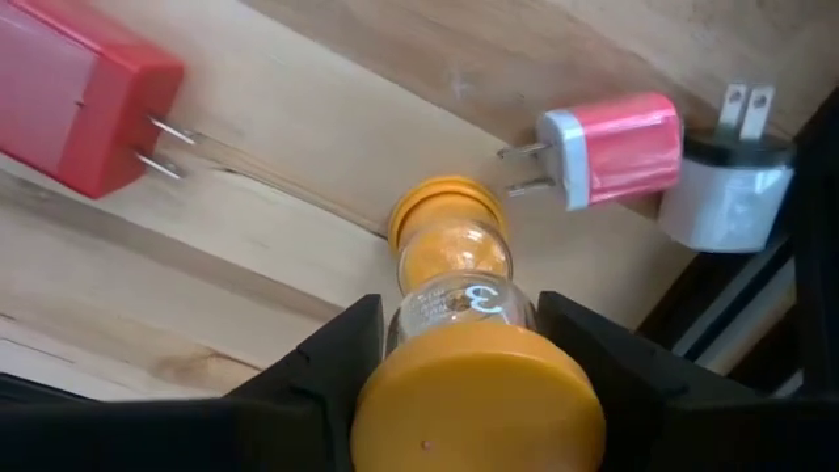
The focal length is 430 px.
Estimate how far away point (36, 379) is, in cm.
18.7
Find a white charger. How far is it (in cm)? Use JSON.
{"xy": [728, 197], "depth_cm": 12.9}
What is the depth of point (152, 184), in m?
0.15
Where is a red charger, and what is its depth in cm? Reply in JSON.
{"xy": [85, 97], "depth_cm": 11.3}
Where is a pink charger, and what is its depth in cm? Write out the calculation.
Pixel: (610, 148)
Edge pixels: (583, 105), (605, 201)
Size in the image = sqrt((605 - 583)**2 + (201 - 105)**2) = 98 px
Actual size ~ 3.0 cm
Distance = focal length * actual size / size in the image = 430 * 3.0 / 98 = 13.2 cm
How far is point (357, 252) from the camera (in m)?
0.17
